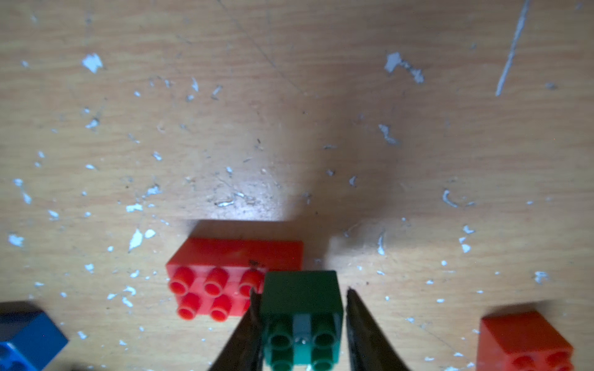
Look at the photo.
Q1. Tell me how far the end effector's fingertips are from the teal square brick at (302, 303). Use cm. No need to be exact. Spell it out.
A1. two centimetres

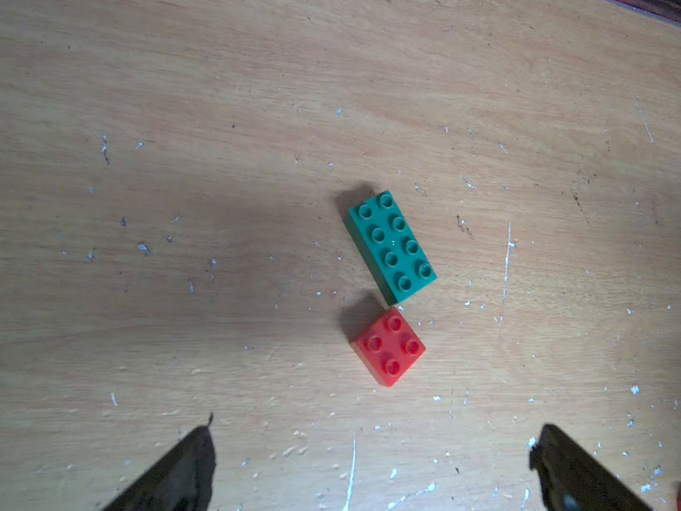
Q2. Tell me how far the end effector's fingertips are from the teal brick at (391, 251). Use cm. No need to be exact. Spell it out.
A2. twelve centimetres

